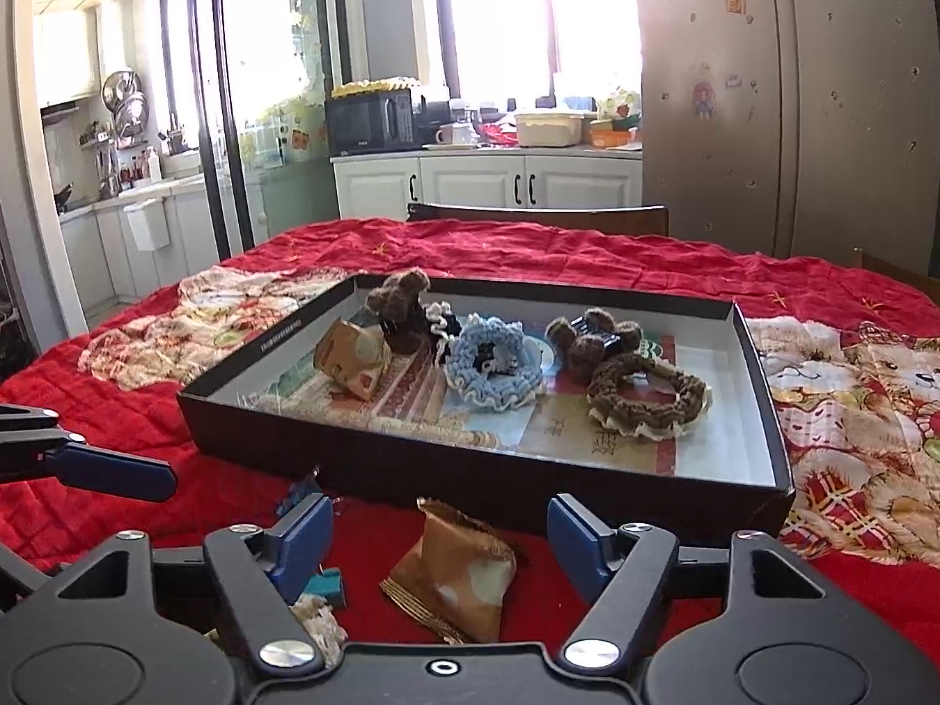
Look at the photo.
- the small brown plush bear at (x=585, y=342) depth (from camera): 0.30 m
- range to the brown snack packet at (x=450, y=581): 0.17 m
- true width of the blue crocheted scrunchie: 0.06 m
